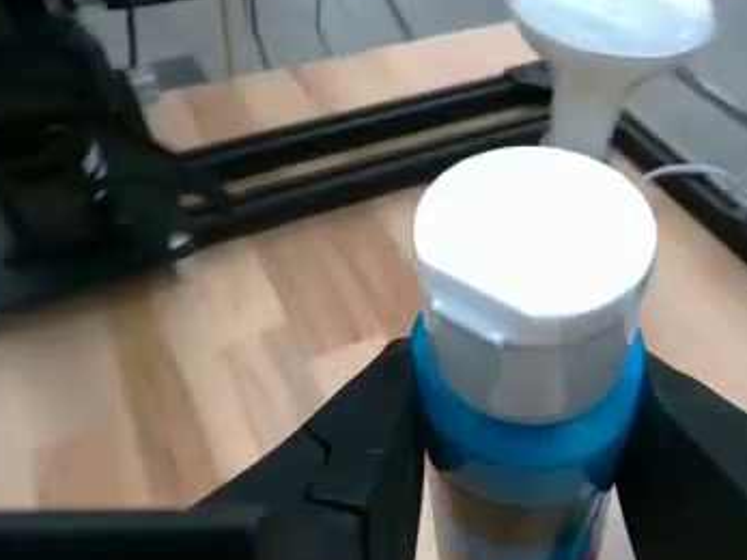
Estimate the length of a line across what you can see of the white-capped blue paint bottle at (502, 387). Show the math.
Real size ≈ 2.8 cm
Endpoints: (419, 386), (637, 390)
Size in the image = √((637 - 419)² + (390 - 386)²) = 218 px
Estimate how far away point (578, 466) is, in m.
0.087
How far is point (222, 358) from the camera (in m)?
0.362
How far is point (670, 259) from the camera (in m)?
0.436
